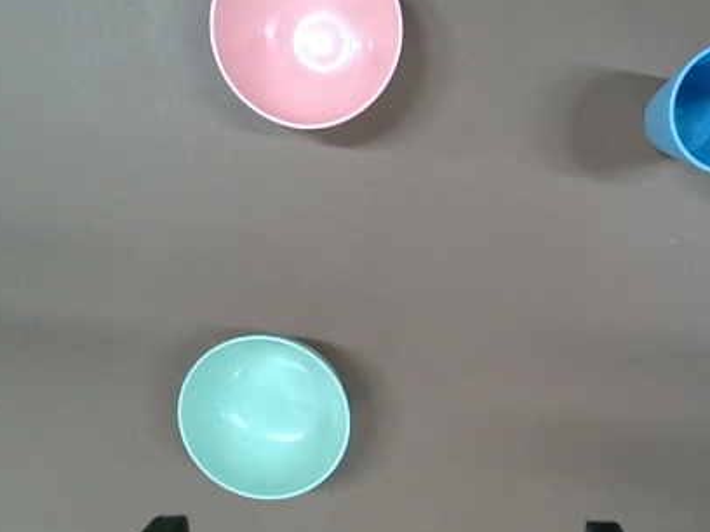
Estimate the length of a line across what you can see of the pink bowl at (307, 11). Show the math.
Real size ≈ 13.5 cm
Edge pixels: (211, 26), (401, 26)
Apparent size = 401 - 211 = 190 px
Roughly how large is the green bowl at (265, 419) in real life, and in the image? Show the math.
Real size ≈ 13.4 cm
Edge pixels: (178, 418), (348, 418)
Apparent size = 348 - 178 = 170 px
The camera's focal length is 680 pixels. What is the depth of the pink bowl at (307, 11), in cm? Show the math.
Distance = focal length * real size / apparent size = 680 * 13.5 / 190 = 48.3 cm
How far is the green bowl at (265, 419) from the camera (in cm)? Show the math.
Distance = focal length * real size / apparent size = 680 * 13.4 / 170 = 53.6 cm
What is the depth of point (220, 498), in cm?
59.3
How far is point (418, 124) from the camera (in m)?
0.530
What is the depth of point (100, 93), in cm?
53.3
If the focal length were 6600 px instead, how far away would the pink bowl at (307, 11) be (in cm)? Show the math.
Distance = focal length * real size / apparent size = 6600 * 13.5 / 190 = 468.9 cm
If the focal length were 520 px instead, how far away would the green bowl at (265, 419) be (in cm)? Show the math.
Distance = focal length * real size / apparent size = 520 * 13.4 / 170 = 41.0 cm
